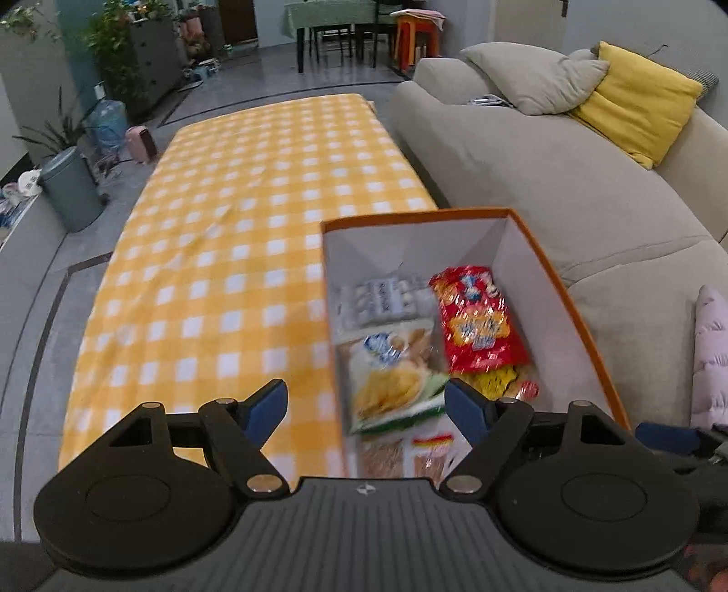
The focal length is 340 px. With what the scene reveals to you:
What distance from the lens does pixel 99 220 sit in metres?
1.282

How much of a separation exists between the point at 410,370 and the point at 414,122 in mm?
923

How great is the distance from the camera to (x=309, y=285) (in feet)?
1.409

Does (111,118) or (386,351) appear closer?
(386,351)

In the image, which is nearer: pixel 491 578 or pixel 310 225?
pixel 491 578

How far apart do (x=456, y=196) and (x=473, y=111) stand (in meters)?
0.313

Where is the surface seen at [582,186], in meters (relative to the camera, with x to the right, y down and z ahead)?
(0.465, -0.251, 0.588)

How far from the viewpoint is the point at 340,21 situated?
7.389ft

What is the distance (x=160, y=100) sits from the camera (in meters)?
2.536

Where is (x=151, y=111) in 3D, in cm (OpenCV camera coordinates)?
(-192.5, -172.6, 224.6)

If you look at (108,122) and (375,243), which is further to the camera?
(108,122)

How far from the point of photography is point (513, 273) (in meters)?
0.360

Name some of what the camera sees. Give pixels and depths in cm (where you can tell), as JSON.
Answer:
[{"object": "white-and-yellow chip bag", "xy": [391, 378], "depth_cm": 30.4}, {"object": "red snack bag", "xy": [477, 323], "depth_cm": 31.8}, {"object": "yellow checked table", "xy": [255, 191], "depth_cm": 57.3}, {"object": "orange box", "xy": [553, 280], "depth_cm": 28.3}, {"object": "grey bin", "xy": [70, 189]}, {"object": "pink garment", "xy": [712, 359]}]

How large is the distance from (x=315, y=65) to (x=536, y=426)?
3.735 meters

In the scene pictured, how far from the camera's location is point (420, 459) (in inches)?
10.65

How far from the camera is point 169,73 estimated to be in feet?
8.053

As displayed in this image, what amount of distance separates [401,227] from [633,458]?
1.041 feet

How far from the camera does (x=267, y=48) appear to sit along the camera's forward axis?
367.1 centimetres
